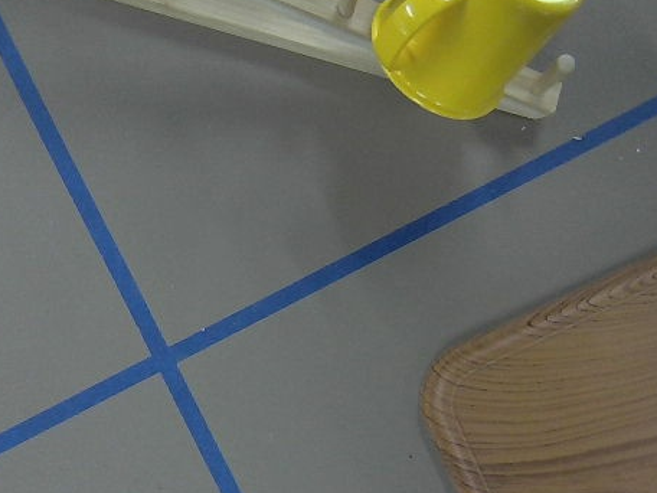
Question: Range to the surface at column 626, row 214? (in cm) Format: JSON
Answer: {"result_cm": 39.2}

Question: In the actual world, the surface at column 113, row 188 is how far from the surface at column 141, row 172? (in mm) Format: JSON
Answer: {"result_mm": 18}

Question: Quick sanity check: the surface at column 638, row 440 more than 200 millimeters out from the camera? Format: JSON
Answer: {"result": true}

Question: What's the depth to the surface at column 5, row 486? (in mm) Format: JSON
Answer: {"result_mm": 353}

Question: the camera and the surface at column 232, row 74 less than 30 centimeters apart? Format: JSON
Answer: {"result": false}

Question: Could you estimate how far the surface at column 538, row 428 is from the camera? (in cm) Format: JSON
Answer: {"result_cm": 36.2}

